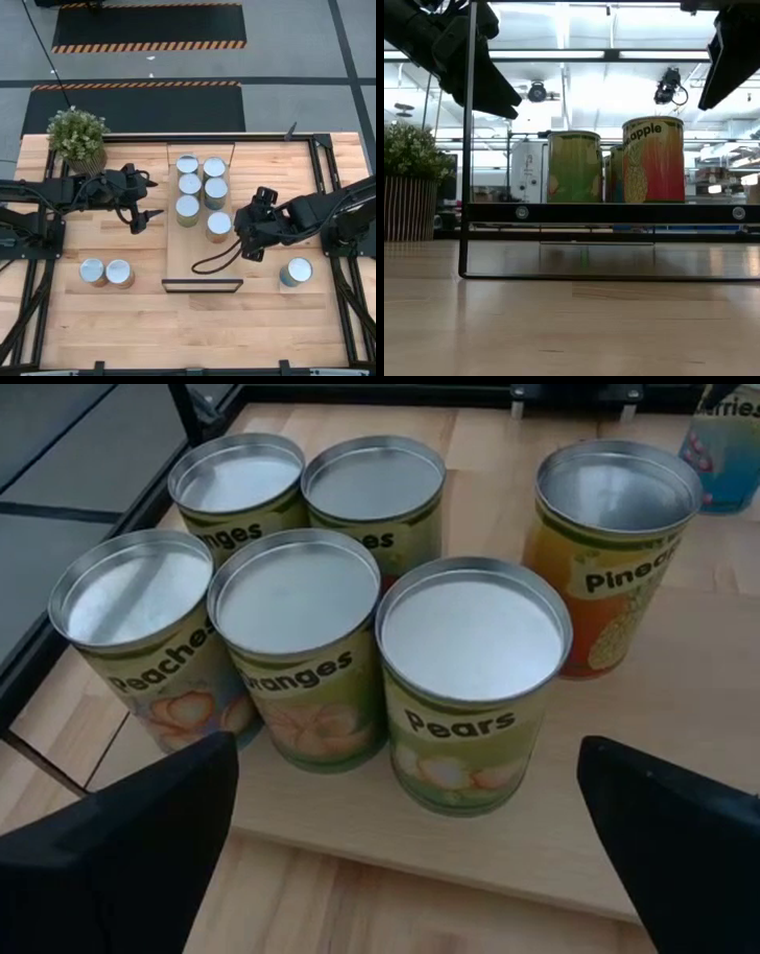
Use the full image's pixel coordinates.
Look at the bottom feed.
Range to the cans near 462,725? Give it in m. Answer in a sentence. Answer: It's roughly 0.177 m from the lens.
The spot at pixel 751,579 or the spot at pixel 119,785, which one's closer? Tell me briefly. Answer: Looks like the spot at pixel 119,785.
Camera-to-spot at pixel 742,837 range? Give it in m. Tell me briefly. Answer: Roughly 0.067 m from the viewpoint.
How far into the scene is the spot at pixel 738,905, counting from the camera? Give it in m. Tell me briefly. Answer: Close to 0.068 m.
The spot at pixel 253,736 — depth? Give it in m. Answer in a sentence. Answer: The depth is 0.274 m.
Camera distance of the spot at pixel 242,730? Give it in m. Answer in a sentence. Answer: I'd estimate 0.266 m.
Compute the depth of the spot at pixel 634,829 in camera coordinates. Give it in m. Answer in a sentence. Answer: It's roughly 0.090 m from the lens.
